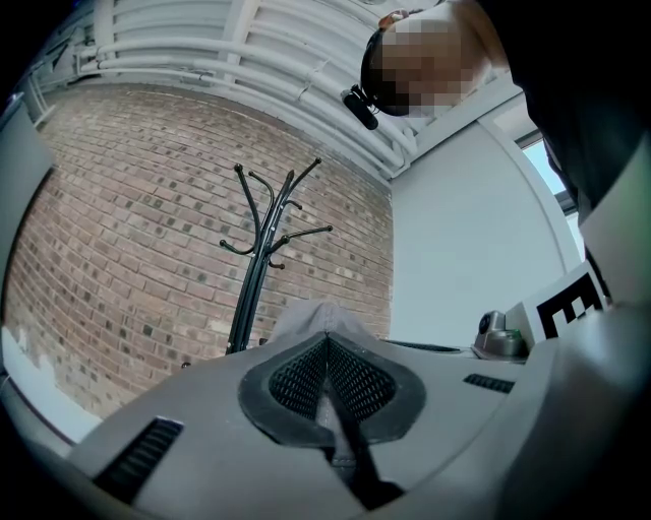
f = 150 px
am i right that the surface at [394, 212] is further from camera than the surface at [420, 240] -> Yep
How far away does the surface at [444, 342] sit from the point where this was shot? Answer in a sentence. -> The image puts the surface at [444, 342] at a depth of 70.1 centimeters.
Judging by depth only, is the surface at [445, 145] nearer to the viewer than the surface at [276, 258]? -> Nope
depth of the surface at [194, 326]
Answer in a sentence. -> The estimated depth of the surface at [194, 326] from the camera is 48.0 centimeters.
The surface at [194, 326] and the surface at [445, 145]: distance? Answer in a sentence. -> The distance of the surface at [194, 326] from the surface at [445, 145] is about 217.8 centimeters.
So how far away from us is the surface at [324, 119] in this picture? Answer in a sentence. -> From where the picture was taken, the surface at [324, 119] is about 94.6 centimeters away.
